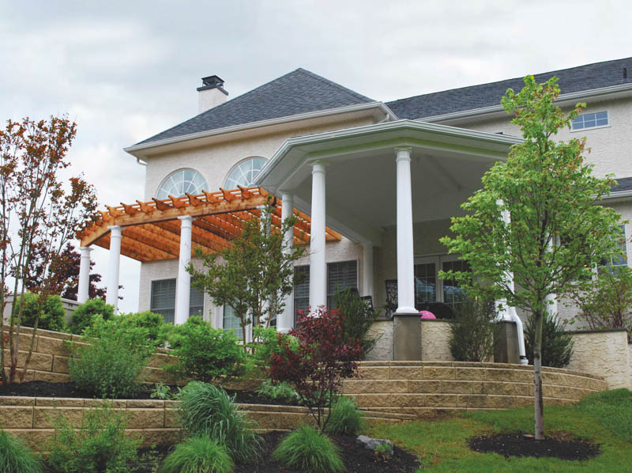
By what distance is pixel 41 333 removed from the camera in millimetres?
7160

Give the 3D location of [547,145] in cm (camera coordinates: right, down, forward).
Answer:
(295, -115, 805)

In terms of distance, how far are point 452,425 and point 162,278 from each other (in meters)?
13.8

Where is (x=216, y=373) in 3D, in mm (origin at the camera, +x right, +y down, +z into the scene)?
(-1264, 1734, 7988)

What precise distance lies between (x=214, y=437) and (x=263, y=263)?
192 inches

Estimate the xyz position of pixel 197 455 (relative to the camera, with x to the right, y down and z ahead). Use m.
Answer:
(-1.03, 1.91, 5.53)

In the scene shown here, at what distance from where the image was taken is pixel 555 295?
1299cm

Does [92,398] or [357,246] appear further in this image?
[357,246]

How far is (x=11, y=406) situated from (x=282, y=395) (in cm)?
372

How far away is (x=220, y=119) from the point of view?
19.6 metres

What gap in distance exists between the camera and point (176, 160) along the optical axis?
19.8 m

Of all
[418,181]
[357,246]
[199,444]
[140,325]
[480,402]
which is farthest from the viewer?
[357,246]

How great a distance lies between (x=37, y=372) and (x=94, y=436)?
6.37 feet

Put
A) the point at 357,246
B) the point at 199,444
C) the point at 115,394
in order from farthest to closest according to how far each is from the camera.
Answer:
the point at 357,246 → the point at 115,394 → the point at 199,444

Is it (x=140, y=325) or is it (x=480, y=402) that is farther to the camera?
(x=140, y=325)

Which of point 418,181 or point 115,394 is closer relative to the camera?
point 115,394

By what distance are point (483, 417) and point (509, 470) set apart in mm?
2114

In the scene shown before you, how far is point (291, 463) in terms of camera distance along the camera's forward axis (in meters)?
6.10

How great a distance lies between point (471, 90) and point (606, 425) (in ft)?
44.5

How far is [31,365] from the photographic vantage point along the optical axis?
22.6ft

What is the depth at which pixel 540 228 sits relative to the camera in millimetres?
7973

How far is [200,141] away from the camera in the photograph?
1908cm

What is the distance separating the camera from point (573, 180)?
310 inches
